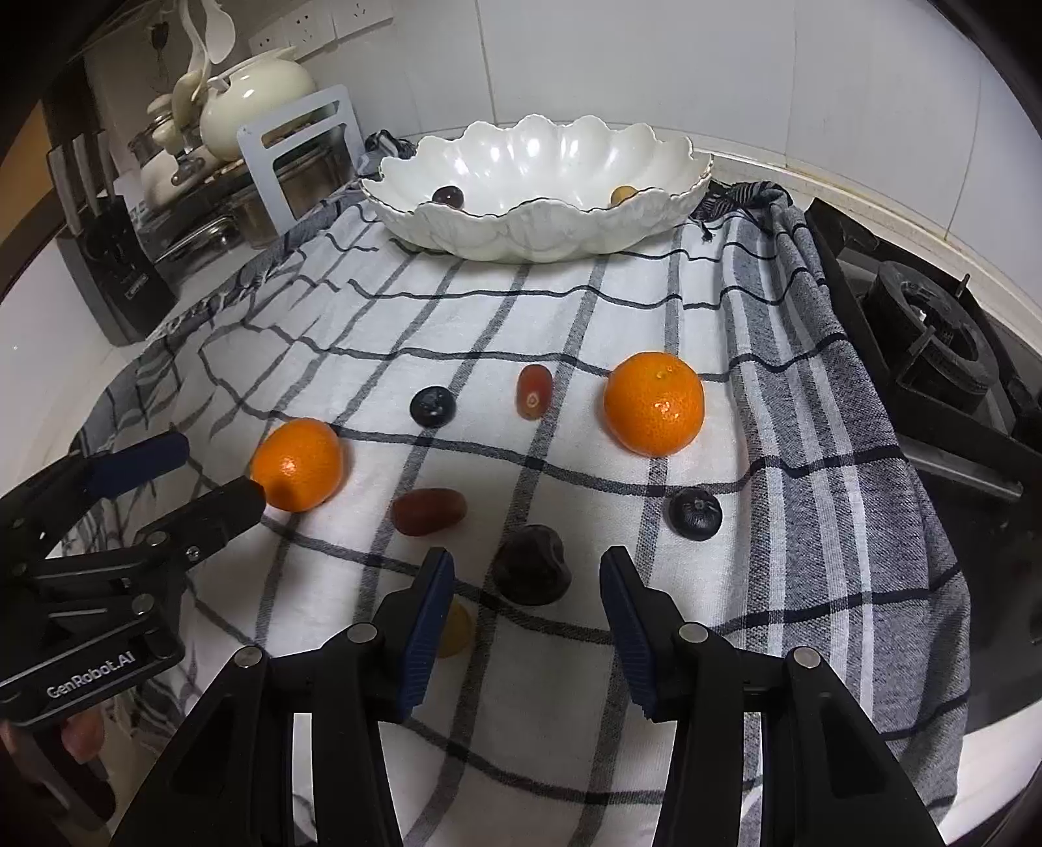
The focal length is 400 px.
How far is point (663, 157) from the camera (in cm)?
28.7
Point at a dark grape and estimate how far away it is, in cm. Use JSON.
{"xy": [447, 195], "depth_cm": 30.2}
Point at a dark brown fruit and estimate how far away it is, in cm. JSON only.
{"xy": [529, 563], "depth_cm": 13.3}
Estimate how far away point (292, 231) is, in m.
0.325
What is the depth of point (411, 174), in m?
0.301
